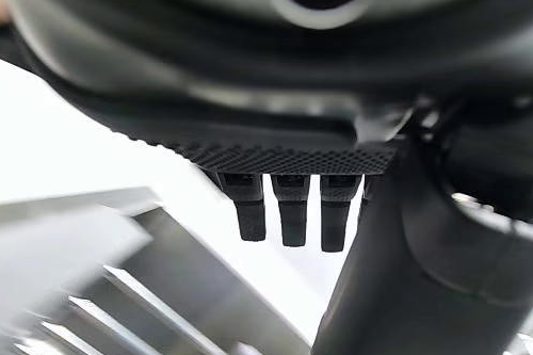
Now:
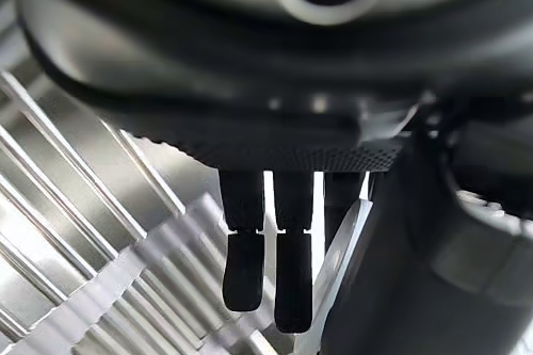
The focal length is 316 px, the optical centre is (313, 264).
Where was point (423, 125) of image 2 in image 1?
on the gripper
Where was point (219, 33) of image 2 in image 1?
on the gripper
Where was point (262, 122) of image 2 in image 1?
on the gripper
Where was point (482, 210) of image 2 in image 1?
on the gripper
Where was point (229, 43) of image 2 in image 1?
on the gripper
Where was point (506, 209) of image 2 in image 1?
on the gripper
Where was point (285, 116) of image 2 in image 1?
on the gripper
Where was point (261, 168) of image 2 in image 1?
on the gripper
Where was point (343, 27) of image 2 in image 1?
on the gripper
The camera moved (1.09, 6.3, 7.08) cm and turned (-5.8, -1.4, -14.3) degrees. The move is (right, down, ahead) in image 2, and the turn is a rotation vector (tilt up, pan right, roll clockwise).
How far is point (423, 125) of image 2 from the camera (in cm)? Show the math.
Same point in image 1: it moves with the camera, so can't triangulate
Depth ≈ 4.9 cm
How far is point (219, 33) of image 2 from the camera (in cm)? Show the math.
Same point in image 1: it moves with the camera, so can't triangulate
Depth ≈ 3.9 cm
